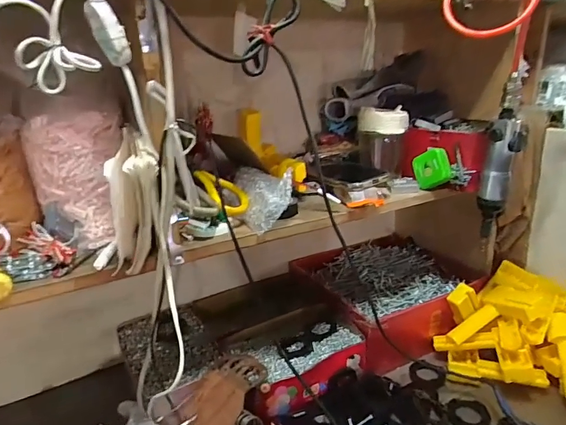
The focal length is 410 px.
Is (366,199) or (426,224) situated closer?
(366,199)

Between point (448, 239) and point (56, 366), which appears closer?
point (56, 366)

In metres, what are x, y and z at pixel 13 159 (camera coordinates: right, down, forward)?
(-0.306, -0.060, 0.469)

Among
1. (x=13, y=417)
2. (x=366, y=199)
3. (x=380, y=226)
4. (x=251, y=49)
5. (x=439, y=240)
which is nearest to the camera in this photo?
(x=251, y=49)

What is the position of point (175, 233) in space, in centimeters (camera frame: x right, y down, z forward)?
(-12.5, 2.4, 48.3)

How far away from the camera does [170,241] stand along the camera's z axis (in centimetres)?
47.7

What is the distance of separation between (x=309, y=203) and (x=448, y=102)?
0.36 metres

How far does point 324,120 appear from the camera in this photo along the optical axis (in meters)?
0.80

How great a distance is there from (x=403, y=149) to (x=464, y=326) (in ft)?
1.08

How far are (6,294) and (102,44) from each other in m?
0.24

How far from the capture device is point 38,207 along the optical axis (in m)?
0.50

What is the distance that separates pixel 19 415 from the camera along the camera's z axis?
67.3 centimetres

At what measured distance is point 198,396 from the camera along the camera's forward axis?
56.1 cm

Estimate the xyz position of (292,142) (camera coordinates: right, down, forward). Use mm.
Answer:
(17, -132, 782)

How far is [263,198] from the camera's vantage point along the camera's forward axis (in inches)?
21.31

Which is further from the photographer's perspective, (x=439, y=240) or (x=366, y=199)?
(x=439, y=240)

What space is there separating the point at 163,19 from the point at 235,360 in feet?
1.52

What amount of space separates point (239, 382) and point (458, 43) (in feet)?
2.24

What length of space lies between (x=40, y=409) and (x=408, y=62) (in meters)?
0.92

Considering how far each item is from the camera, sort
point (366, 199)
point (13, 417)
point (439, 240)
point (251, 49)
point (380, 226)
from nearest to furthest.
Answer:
point (251, 49) < point (366, 199) < point (13, 417) < point (439, 240) < point (380, 226)

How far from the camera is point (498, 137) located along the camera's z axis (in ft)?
1.98

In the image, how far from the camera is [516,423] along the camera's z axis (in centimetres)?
54.8

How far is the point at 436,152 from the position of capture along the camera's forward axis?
64.2cm
